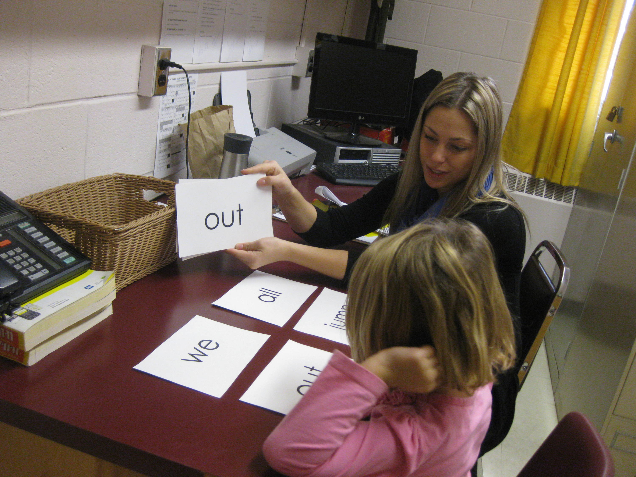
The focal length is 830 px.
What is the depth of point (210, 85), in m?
2.58
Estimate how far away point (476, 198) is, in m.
2.06
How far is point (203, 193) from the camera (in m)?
1.96
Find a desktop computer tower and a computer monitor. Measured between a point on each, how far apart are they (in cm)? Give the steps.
Desktop computer tower: at (339, 147), depth ≈ 305.1 cm
Computer monitor: at (360, 84), depth ≈ 323.2 cm
Difference in the image plane ≈ 28.3 cm
Depth difference = 323.2 − 305.1 = 18.1 cm
Straight-line distance = √(difference in the image plane² + depth difference²) = √(28.3² + 18.1²) = 33.6 cm
